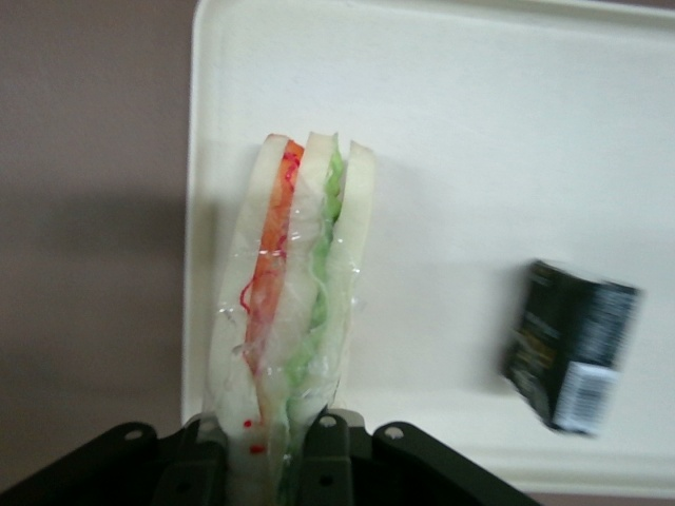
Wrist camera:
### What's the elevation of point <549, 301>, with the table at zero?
0.03 m

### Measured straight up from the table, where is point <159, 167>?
0.00 m

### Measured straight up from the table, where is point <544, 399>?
0.05 m

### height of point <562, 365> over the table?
0.06 m

